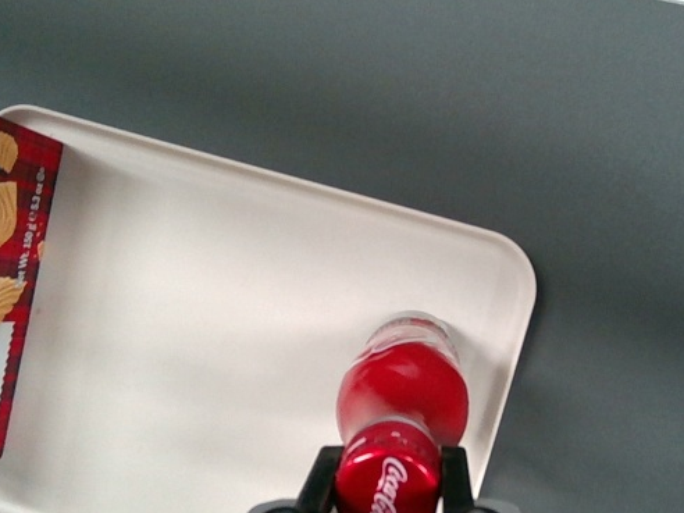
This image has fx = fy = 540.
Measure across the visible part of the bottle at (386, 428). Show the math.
Real size ≈ 4.1 cm
Edge pixels: (339, 427), (463, 430)
Size in the image = √((463 - 339)² + (430 - 427)²) = 124 px
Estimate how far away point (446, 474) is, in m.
0.130
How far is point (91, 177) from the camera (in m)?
0.345
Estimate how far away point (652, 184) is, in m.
0.318
